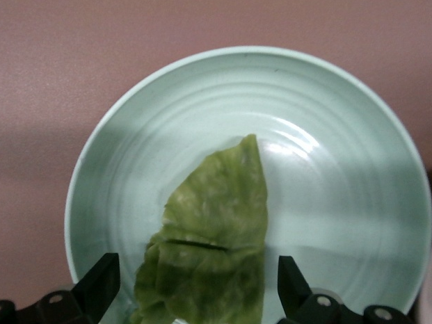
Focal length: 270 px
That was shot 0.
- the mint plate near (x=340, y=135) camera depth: 6 inches
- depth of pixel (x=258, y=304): 6 inches
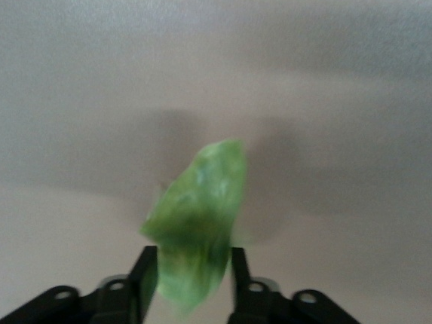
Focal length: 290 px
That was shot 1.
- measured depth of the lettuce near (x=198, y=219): 6 inches
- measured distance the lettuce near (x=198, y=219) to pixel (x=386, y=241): 7 inches
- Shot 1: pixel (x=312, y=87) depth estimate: 7 inches
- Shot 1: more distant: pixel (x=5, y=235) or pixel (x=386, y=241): Pixel (x=5, y=235)
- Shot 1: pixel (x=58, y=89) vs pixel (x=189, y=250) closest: Pixel (x=189, y=250)
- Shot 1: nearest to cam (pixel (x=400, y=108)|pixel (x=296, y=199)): Pixel (x=400, y=108)
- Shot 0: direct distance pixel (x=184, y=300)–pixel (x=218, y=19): 6 inches
